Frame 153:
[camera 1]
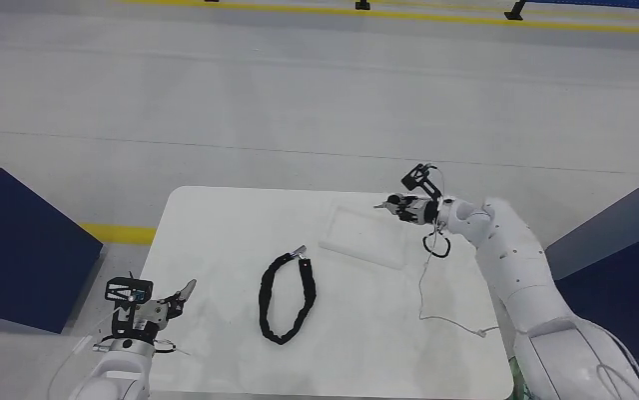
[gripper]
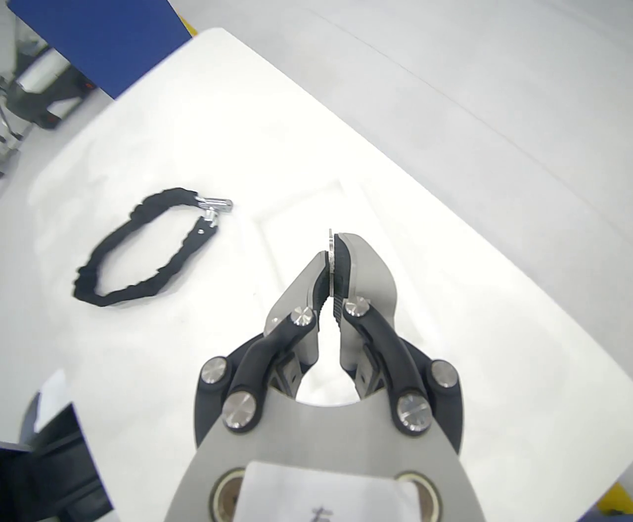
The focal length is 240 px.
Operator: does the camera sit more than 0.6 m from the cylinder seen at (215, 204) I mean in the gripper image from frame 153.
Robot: No.
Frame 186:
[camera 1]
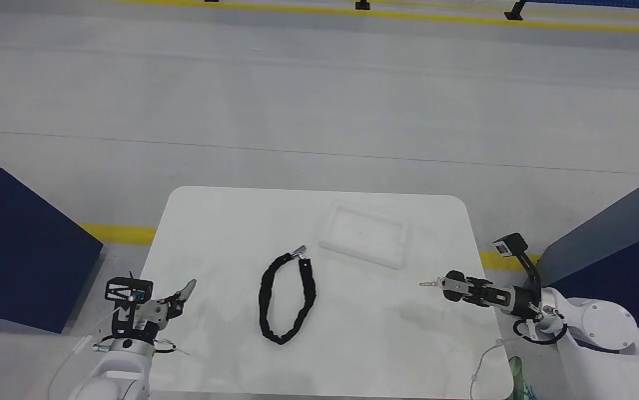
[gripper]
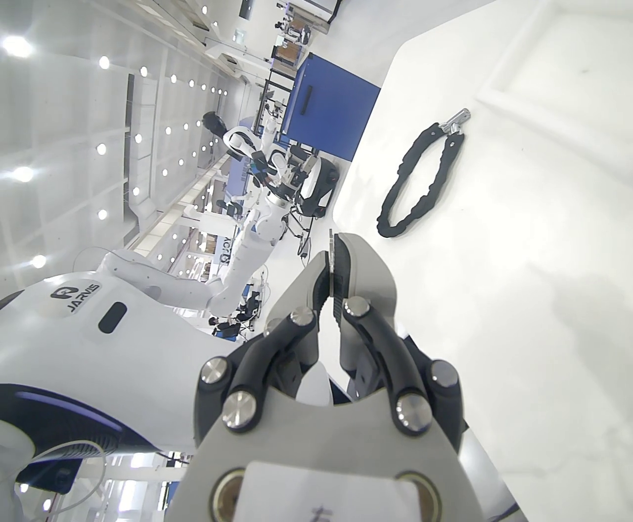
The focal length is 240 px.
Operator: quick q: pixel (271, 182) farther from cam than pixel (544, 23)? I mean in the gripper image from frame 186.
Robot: Yes.
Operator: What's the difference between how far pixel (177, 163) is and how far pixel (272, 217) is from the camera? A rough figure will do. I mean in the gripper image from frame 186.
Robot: Approx. 5.36 m.
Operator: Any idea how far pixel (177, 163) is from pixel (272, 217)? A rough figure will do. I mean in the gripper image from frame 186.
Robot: Approx. 6.80 m.
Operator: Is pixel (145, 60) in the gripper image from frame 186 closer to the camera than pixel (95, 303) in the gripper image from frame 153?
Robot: No.
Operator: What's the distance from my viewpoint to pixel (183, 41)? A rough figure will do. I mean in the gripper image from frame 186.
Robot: Approx. 5.02 m.
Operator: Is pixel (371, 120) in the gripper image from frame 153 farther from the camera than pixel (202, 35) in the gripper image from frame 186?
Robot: No.
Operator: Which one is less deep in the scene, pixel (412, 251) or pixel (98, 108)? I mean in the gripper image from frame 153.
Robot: Pixel (412, 251).
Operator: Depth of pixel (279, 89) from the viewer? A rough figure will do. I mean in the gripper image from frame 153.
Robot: Approx. 0.39 m.
